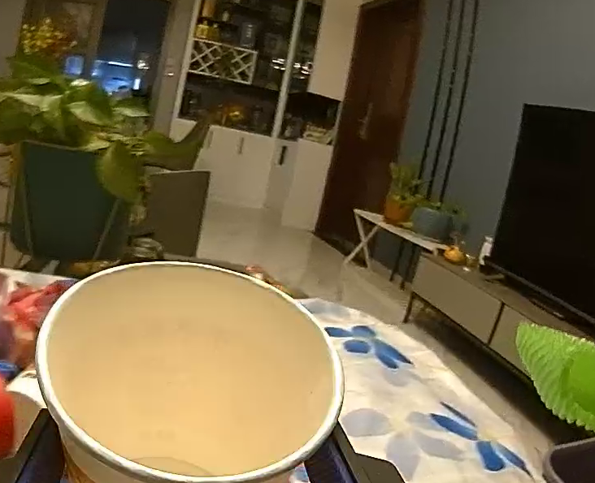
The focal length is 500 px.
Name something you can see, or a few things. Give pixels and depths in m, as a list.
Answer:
- orange paper cup [183,395]: 0.132 m

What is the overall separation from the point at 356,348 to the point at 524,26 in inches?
105.27

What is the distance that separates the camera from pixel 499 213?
255.1cm

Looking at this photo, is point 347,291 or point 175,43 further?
point 175,43

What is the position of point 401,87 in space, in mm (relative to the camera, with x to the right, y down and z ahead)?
(849, -1199, 3693)

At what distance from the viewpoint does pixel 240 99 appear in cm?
494.4

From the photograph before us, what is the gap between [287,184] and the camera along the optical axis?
184.59 inches

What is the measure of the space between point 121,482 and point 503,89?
2946 millimetres

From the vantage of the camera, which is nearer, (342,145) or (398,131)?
(398,131)

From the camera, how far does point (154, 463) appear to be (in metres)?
0.131

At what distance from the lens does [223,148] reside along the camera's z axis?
489.8 cm

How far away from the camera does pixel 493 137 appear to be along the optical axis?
8.719ft

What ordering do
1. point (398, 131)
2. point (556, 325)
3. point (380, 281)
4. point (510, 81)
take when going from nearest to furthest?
point (556, 325), point (510, 81), point (380, 281), point (398, 131)

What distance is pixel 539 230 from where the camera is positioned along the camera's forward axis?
2064mm

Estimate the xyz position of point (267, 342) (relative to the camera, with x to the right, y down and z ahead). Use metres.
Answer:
(-0.008, 0.026, 0.127)

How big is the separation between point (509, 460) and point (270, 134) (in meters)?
4.904

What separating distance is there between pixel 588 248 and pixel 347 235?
2505 millimetres

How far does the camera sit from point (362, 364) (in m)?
0.433
